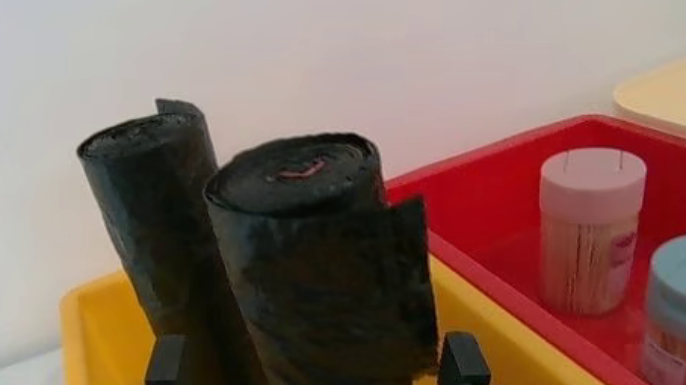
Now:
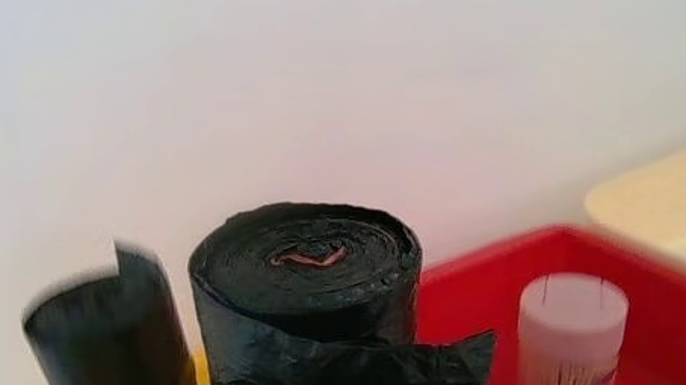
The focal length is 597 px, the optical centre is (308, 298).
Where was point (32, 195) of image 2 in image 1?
[79, 123]
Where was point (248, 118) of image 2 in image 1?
[264, 47]
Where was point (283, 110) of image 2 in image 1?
[296, 39]
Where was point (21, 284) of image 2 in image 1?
[74, 205]
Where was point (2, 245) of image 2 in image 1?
[56, 169]
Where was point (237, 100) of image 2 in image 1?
[254, 30]
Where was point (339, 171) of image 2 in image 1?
[351, 96]
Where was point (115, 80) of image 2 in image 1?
[145, 15]
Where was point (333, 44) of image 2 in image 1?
out of view
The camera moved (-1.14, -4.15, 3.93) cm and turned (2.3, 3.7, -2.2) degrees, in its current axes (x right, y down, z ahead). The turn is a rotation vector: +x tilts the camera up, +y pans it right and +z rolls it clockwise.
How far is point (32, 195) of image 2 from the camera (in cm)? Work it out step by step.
Same point in image 1: (79, 123)
Lens distortion: small
Corrected for the turn = (79, 123) rotated by (-2.3, -3.7, 2.2) degrees = (43, 135)
Parallax in y = 135 - 195 = -60 px
Pixels from centre = 135 - 298 = -163 px
Depth = (focal length · move down - pixels from centre · move ahead) / parallax = (597 · (-4.15) - (-163) · 3.93) / (-60) = (-2477.55 - (-640.59)) / (-60) = -1836.96 / (-60) = 30.6 cm
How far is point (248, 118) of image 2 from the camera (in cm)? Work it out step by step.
Same point in image 1: (264, 47)
Lens distortion: small
Corrected for the turn = (264, 47) rotated by (-2.3, -3.7, 2.2) degrees = (235, 71)
Parallax in y = 71 - 118 = -47 px
Pixels from centre = 71 - 298 = -227 px
Depth = (focal length · move down - pixels from centre · move ahead) / parallax = (597 · (-4.15) - (-227) · 3.93) / (-47) = (-2477.55 - (-892.11)) / (-47) = -1585.44 / (-47) = 33.7 cm
